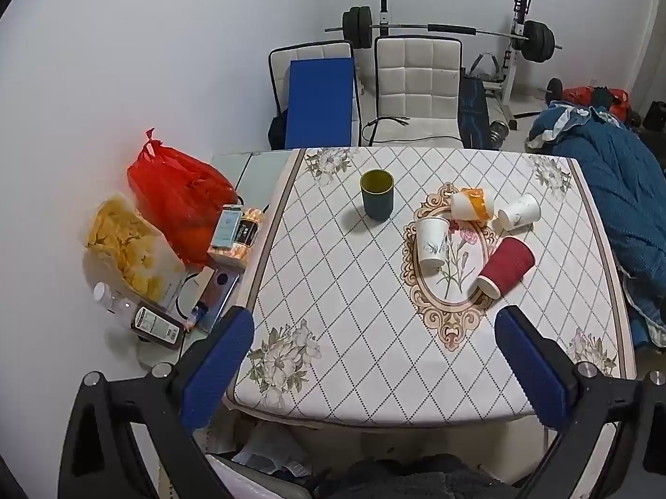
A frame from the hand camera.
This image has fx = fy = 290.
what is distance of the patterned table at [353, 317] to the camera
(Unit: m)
0.54 m
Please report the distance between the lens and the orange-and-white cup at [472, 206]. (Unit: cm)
60 cm
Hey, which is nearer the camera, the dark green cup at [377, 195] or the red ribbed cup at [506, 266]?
The red ribbed cup
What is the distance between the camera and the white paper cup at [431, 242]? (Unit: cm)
56 cm
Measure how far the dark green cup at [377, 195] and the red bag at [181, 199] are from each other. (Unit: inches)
17 in
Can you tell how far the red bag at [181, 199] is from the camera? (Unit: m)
0.55 m
